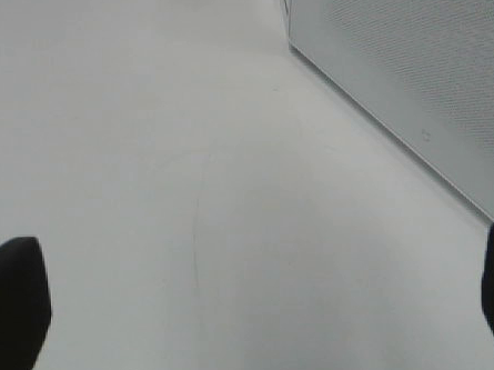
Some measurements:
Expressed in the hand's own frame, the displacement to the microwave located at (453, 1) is 13 centimetres to the right, 2 centimetres up and 26 centimetres forward.
